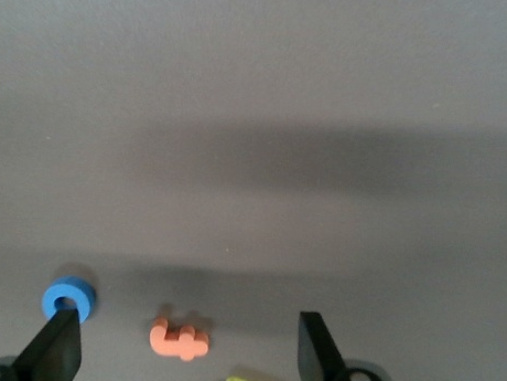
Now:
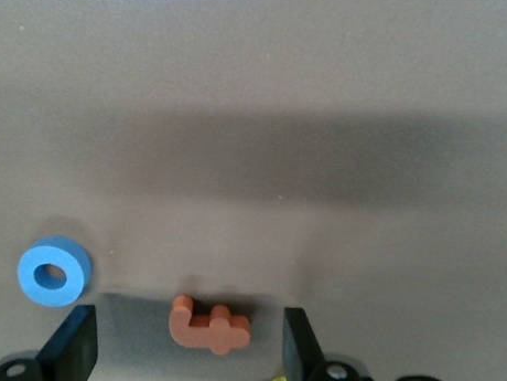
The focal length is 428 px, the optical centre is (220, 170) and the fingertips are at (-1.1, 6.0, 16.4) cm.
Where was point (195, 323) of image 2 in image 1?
[169, 338]
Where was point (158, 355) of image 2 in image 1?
[142, 361]
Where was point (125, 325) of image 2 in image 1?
[118, 339]
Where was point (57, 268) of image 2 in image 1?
[70, 299]
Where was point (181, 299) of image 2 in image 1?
[158, 321]
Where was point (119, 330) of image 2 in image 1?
[114, 343]
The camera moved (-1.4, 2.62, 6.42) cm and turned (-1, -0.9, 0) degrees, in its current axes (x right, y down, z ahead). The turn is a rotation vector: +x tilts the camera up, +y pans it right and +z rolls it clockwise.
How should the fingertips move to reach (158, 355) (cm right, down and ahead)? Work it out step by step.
In image 1: (142, 361)
Lens distortion: small
With the camera's turn undone = (142, 361) rotated by (1, 0.9, 0) degrees = (149, 352)
Disparity in x = 149 - 158 = -9 px, too small to triangulate
Depth by eye ≈ 16.9 cm
Right of the camera = (x - centre x) * depth / focal length = (158 - 220) * 16.9 / 428 = -2.4 cm
Down from the camera = (y - centre y) * depth / focal length = (355 - 170) * 16.9 / 428 = 7.3 cm
From the fingertips = (right, down, depth) - fingertips = (-2.4, 7.3, 16.9) - (-1.1, 6.0, 16.4) = (-1.3, 1.3, 0.5) cm
Between the fingers? maybe
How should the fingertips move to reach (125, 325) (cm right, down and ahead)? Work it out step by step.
In image 1: (118, 339)
Lens distortion: small
With the camera's turn undone = (118, 339) rotated by (1, 0.9, 0) degrees = (126, 330)
Disparity in y = 330 - 325 = 5 px, too small to triangulate
Depth by eye ≈ 16.5 cm
Right of the camera = (x - centre x) * depth / focal length = (125 - 220) * 16.5 / 428 = -3.7 cm
Down from the camera = (y - centre y) * depth / focal length = (325 - 170) * 16.5 / 428 = 6.0 cm
From the fingertips = (right, down, depth) - fingertips = (-3.7, 6.0, 16.5) - (-1.1, 6.0, 16.4) = (-2.6, 0.0, 0.1) cm
Between the fingers? maybe
